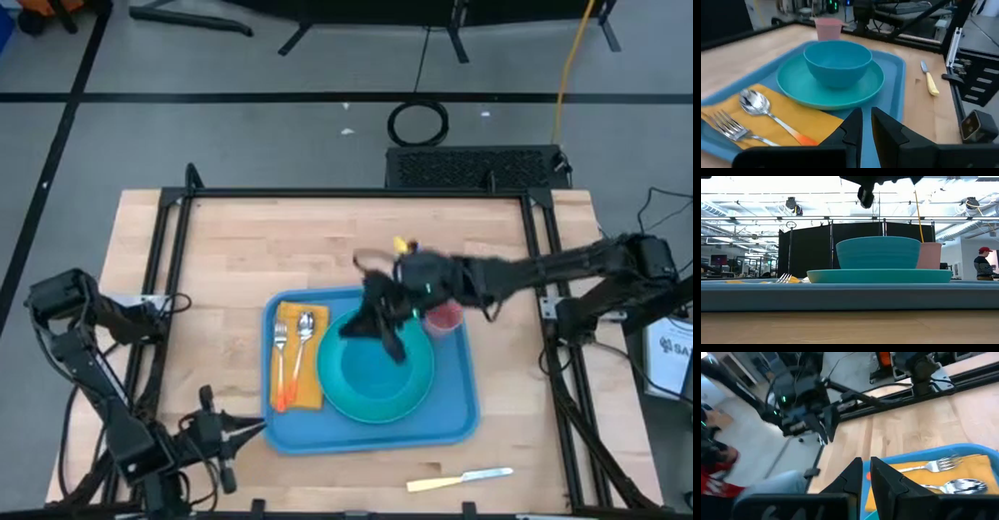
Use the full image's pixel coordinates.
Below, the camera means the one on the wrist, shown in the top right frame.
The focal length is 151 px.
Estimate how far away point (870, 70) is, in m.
0.413
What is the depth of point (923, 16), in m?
0.586
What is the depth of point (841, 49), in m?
0.394
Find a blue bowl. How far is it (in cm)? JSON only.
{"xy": [837, 60], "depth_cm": 40.1}
